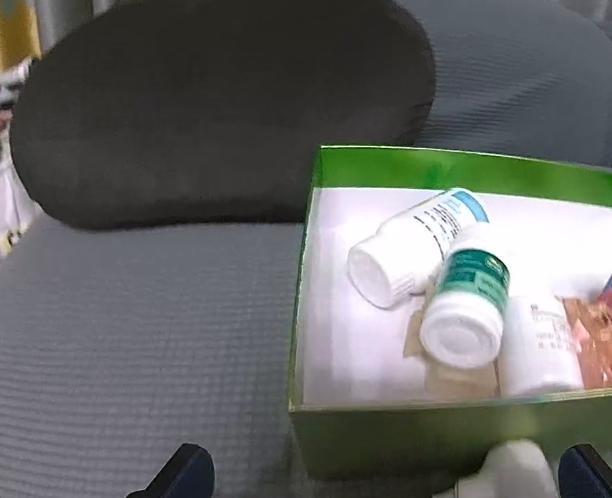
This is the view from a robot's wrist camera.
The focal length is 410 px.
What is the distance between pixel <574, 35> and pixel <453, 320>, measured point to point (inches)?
Approx. 20.4 inches
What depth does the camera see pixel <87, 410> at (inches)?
Approx. 8.5 inches
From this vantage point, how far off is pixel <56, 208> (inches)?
Approx. 13.1 inches
